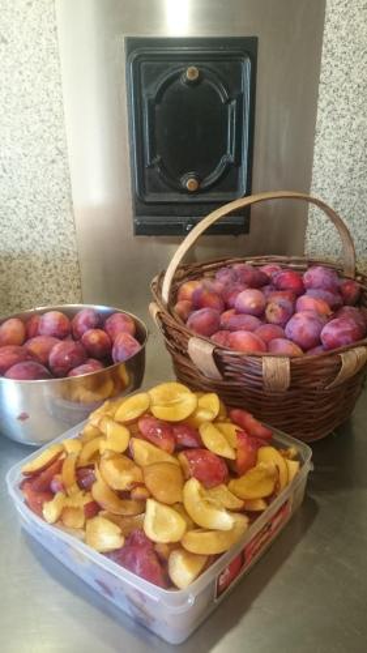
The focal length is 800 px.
the clear plastic container seen at (145, 594) measured width:
20.7 cm
